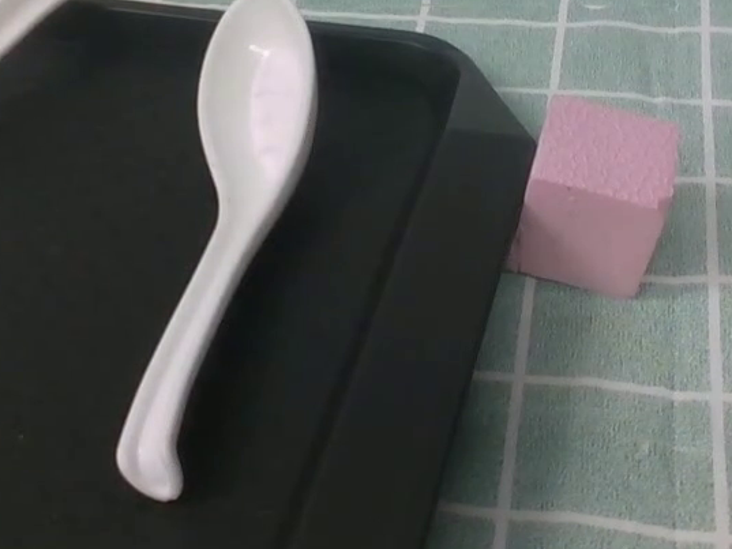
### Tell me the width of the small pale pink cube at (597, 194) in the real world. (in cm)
3.3cm

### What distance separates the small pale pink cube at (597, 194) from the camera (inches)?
11.4in

